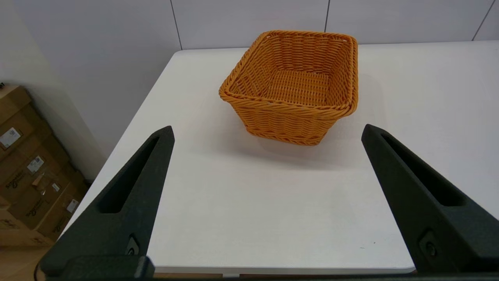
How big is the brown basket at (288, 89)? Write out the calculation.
Real size ≈ 19.3 cm
Opposite edges: (223, 83), (357, 91)
Size in pixels = √((357 − 223)² + (91 − 83)²) = 134 px
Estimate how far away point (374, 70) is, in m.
0.574
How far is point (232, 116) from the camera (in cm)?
46.2
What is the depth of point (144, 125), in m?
0.452
